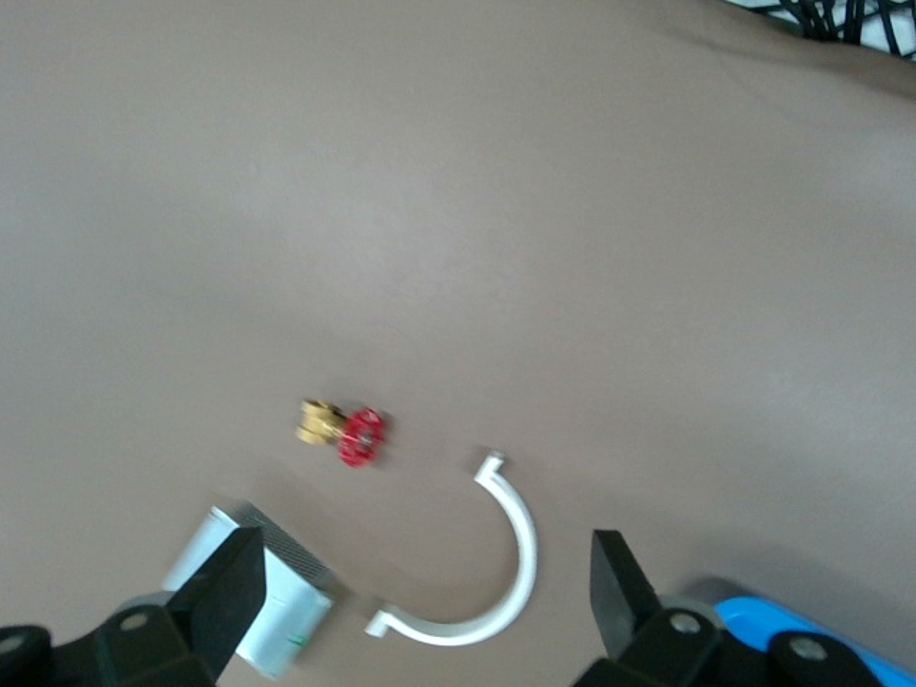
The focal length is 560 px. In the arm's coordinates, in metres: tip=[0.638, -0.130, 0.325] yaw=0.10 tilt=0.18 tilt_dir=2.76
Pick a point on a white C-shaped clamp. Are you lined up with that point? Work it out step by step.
White C-shaped clamp: pixel (521, 586)
Where the gripper would land: (512, 418)
Offset right in the image ≈ 0.006 m
Offset up in the image ≈ -0.138 m
Image right, in the arm's axes = (cos(yaw), sin(yaw)) = (cos(0.10), sin(0.10)) = (0.995, 0.100)
Image up, in the arm's axes = (-sin(yaw), cos(yaw)) = (-0.100, 0.995)
Move = offset right × image right + offset up × image up = 0.006 × (0.995, 0.100) + (-0.138) × (-0.100, 0.995) = (0.020, -0.137) m
Target = tip + move = (0.638, -0.130) + (0.020, -0.137) = (0.658, -0.267) m
Distance to move = √(0.020² + (-0.137)²) = 0.138 m
Lined up (within 0.02 m)? 0.138 ≥ 0.02, so no
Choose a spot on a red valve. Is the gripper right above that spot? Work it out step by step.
Red valve: pixel (349, 431)
Where the gripper would land: (512, 418)
Offset right in the image ≈ -0.132 m
Offset up in the image ≈ -0.005 m
Image right, in the arm's axes = (cos(yaw), sin(yaw)) = (cos(0.10), sin(0.10)) = (0.995, 0.100)
Image up, in the arm's axes = (-sin(yaw), cos(yaw)) = (-0.100, 0.995)
Move = offset right × image right + offset up × image up = -0.132 × (0.995, 0.100) + (-0.005) × (-0.100, 0.995) = (-0.131, -0.018) m
Target = tip + move = (0.638, -0.130) + (-0.131, -0.018) = (0.507, -0.148) m
Distance to move = √((-0.131)² + (-0.018)²) = 0.132 m
Lined up (within 0.02 m)? 0.132 ≥ 0.02, so no
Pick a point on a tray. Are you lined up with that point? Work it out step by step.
Tray: pixel (747, 619)
Where the gripper would land: (512, 418)
Offset right in the image ≈ 0.190 m
Offset up in the image ≈ -0.166 m
Image right, in the arm's axes = (cos(yaw), sin(yaw)) = (cos(0.10), sin(0.10)) = (0.995, 0.100)
Image up, in the arm's axes = (-sin(yaw), cos(yaw)) = (-0.100, 0.995)
Move = offset right × image right + offset up × image up = 0.190 × (0.995, 0.100) + (-0.166) × (-0.100, 0.995) = (0.206, -0.146) m
Target = tip + move = (0.638, -0.130) + (0.206, -0.146) = (0.844, -0.276) m
Distance to move = √(0.206² + (-0.146)²) = 0.252 m
Lined up (within 0.02 m)? 0.252 ≥ 0.02, so no
